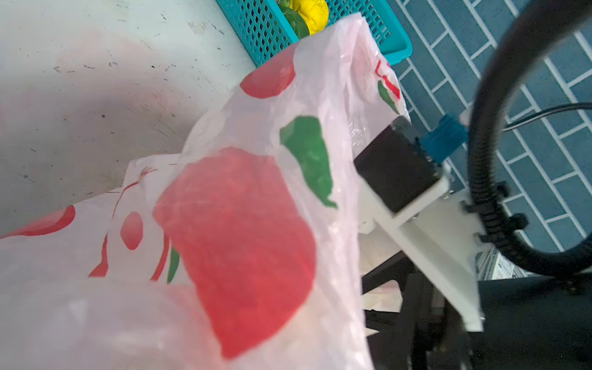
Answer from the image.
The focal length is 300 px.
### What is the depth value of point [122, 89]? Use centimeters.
35.9 centimeters

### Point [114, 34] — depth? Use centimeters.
38.2 centimeters

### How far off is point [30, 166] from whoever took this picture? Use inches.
11.0 inches

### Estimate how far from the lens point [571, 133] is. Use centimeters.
54.2 centimeters

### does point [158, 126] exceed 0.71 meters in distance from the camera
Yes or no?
no

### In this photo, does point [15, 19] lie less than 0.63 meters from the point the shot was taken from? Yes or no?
yes

